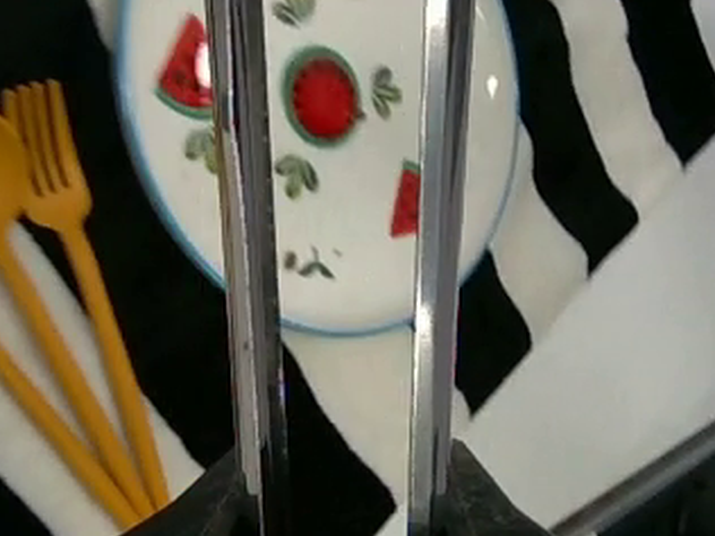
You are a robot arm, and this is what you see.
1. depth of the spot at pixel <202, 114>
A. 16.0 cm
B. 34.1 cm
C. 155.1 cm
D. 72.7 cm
B
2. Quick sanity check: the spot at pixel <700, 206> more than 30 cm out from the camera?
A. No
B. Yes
B
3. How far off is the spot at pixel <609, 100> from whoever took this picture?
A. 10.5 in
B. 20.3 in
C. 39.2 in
B
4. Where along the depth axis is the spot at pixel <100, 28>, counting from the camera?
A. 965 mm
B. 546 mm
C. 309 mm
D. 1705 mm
C
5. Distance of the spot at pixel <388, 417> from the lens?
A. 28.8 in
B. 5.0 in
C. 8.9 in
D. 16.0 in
D
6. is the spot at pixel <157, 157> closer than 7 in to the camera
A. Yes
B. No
B
